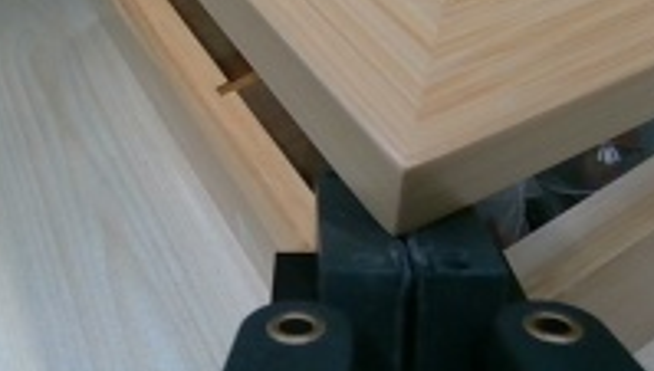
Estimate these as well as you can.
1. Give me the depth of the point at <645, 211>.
approx. 12.6 cm
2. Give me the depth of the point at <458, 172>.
approx. 7.9 cm
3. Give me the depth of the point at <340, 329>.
approx. 7.0 cm
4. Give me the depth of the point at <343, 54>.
approx. 8.6 cm
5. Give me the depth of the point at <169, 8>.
approx. 18.0 cm
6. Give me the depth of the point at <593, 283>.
approx. 12.6 cm
